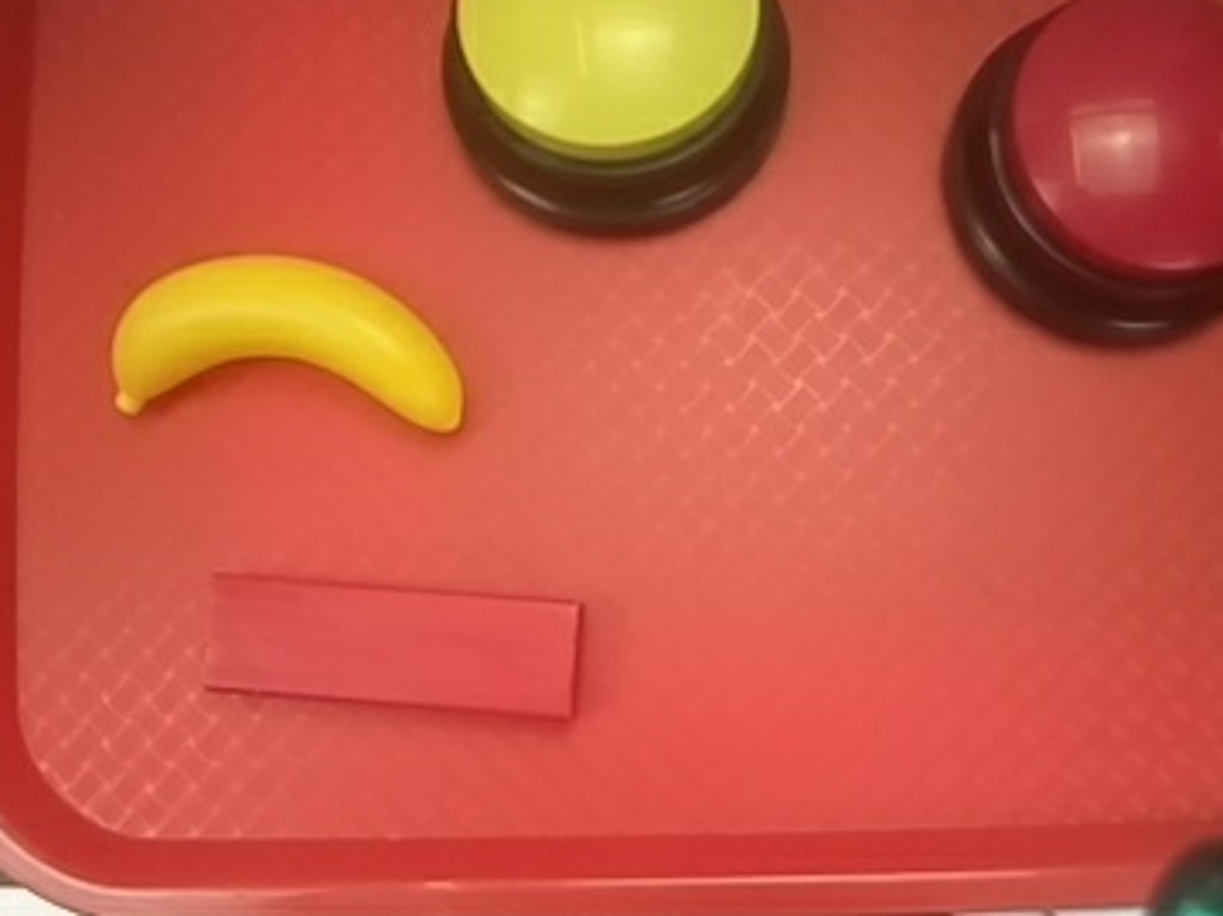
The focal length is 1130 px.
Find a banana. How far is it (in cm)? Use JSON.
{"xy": [287, 332], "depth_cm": 26.4}
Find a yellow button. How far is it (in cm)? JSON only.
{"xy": [614, 18], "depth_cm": 24.3}
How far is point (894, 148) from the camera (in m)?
0.28
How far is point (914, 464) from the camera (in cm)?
27.7
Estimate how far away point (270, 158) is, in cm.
28.0
